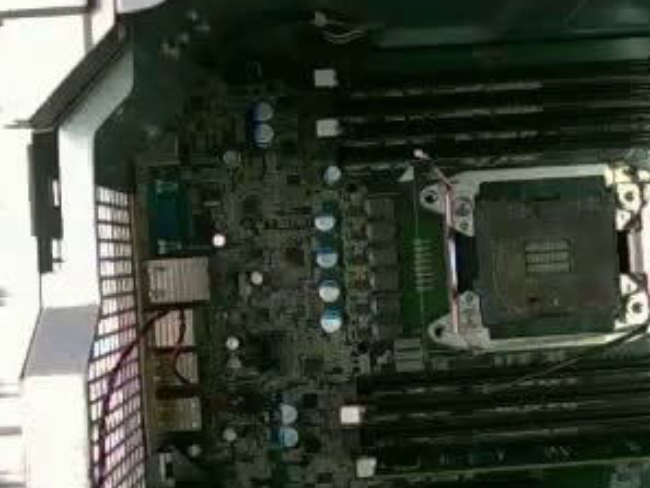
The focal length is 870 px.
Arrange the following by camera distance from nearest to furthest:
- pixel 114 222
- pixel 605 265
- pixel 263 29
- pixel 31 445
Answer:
pixel 31 445 < pixel 114 222 < pixel 263 29 < pixel 605 265

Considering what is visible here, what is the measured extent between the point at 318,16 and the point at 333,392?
0.152m

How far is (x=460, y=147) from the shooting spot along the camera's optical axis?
0.361 metres

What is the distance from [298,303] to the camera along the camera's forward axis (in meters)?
0.363

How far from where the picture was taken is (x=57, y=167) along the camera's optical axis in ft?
0.763

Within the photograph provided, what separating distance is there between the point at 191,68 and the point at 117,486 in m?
0.146

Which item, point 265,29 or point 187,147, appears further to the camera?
point 187,147

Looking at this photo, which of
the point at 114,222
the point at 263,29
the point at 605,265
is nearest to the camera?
the point at 114,222

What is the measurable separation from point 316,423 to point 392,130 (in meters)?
0.126

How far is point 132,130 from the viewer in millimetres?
278

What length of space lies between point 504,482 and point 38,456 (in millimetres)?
211

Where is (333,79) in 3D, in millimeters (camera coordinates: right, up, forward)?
(4, 66, 348)

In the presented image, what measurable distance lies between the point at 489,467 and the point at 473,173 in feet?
0.400

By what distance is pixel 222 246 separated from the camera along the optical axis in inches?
14.26

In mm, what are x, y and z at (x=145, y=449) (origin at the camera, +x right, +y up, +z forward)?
(-67, -77, 330)

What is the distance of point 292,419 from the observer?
354 mm

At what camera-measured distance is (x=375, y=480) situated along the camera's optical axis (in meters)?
0.359

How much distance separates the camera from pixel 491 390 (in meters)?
0.359

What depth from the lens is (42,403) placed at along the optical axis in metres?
0.213

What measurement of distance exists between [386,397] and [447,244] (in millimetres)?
68

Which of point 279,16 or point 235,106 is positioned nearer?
point 279,16

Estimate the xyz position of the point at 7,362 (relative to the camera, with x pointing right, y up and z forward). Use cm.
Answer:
(-13.8, -5.2, 38.6)

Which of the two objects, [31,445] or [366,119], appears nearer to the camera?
[31,445]
